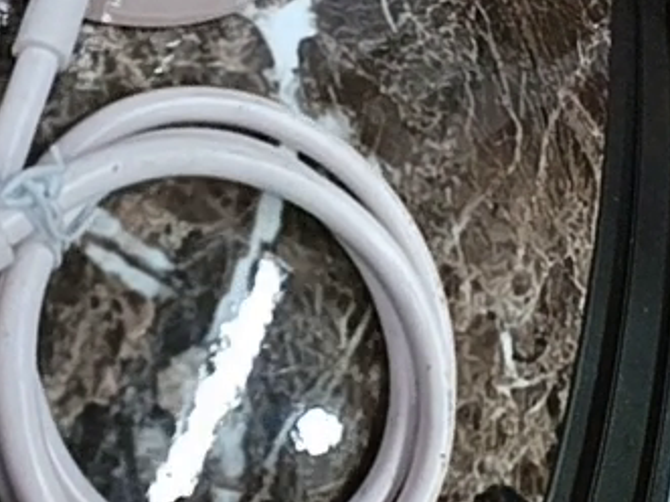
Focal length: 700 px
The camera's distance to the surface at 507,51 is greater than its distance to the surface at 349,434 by 6.4 centimeters.
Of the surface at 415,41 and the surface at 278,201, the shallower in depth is the surface at 278,201.
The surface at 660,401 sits 20.2 centimeters from the camera.
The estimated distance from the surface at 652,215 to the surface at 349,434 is 14.7 centimeters.
